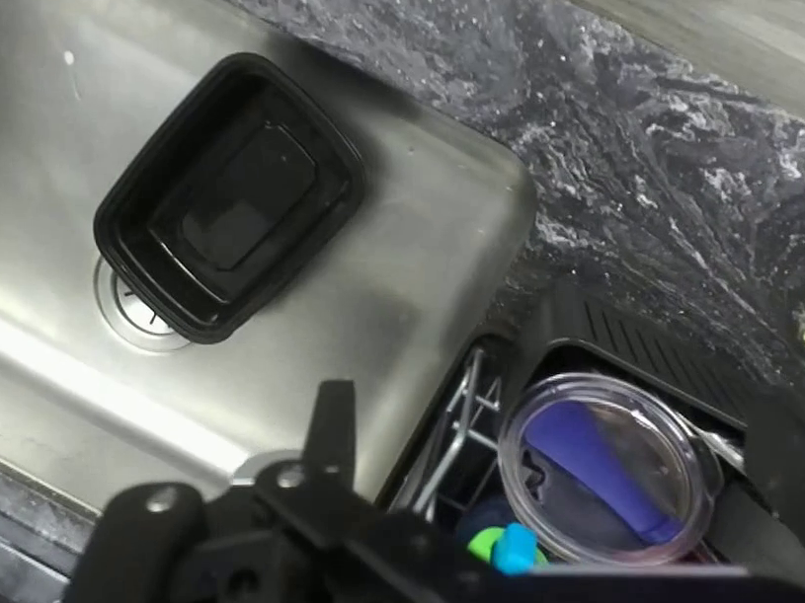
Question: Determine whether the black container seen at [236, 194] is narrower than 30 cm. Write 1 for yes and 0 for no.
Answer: 1

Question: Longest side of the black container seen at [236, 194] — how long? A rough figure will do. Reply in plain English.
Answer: That's around 22 cm.

